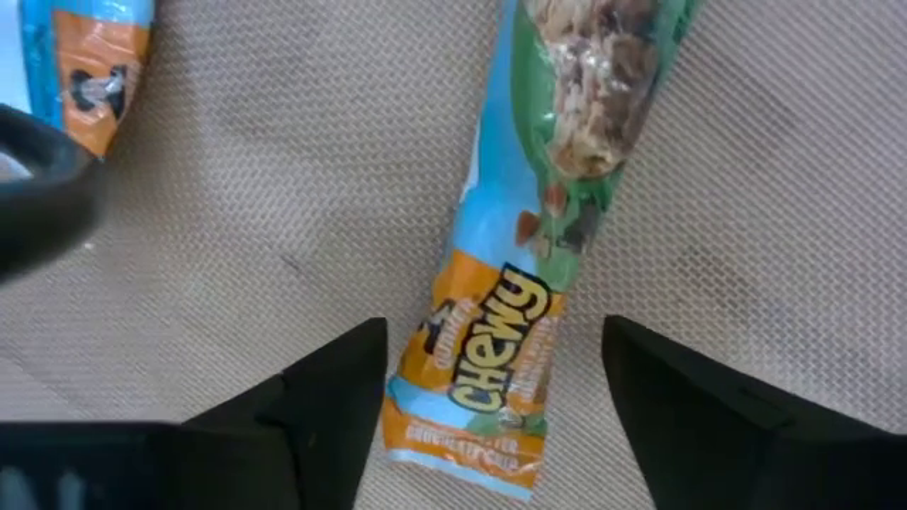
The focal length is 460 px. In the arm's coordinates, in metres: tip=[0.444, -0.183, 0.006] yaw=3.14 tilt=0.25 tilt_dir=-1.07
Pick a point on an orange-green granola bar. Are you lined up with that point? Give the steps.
Orange-green granola bar: at (546, 269)
Spot straight below the gripper: (499, 339)
Error right in the picture ≈ 0.010 m
Error up in the picture ≈ 0.019 m
Picture right, in the arm's axes = (cos(yaw), sin(yaw)) = (cos(3.14), sin(3.14)) = (-1.000, 0.002)
Picture up, in the arm's axes = (-sin(yaw), cos(yaw)) = (-0.002, -1.000)
Move = error right · picture right + error up · picture up = 0.010 · (-1.000, 0.002) + 0.019 · (-0.002, -1.000) = (-0.010, -0.019) m
Goal = tip + move = (0.444, -0.183) + (-0.010, -0.019) = (0.434, -0.202) m
Distance to move = √((-0.010)² + (-0.019)²) = 0.021 m
Lined up (within 0.02 m)? 0.021 ≥ 0.02, so no
